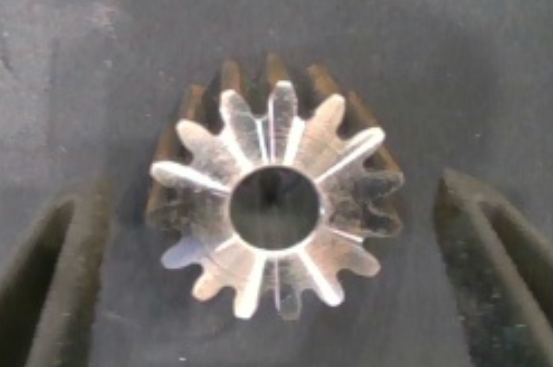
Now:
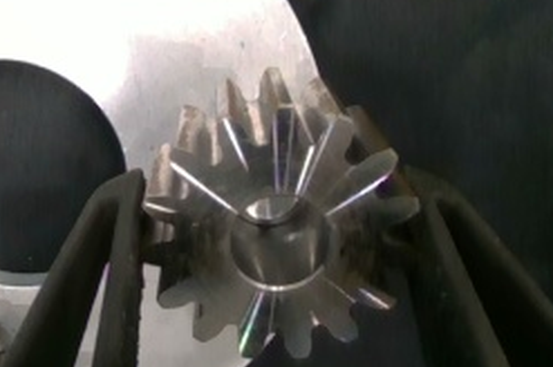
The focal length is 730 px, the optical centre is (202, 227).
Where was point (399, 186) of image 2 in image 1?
on the gripper
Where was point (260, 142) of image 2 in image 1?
moved
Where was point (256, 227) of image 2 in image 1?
moved
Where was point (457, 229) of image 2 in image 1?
on the gripper
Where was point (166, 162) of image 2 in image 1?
moved
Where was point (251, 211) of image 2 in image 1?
moved
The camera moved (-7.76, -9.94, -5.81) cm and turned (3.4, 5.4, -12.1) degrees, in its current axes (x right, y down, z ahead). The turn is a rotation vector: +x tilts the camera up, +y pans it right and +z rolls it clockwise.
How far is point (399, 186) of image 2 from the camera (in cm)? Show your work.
Match in image 1: it moves with the camera, so can't triangulate
Depth ≈ 10.8 cm
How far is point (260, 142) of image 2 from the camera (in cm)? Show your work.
Match in image 1: it moved, so can't triangulate
Depth ≈ 10.4 cm
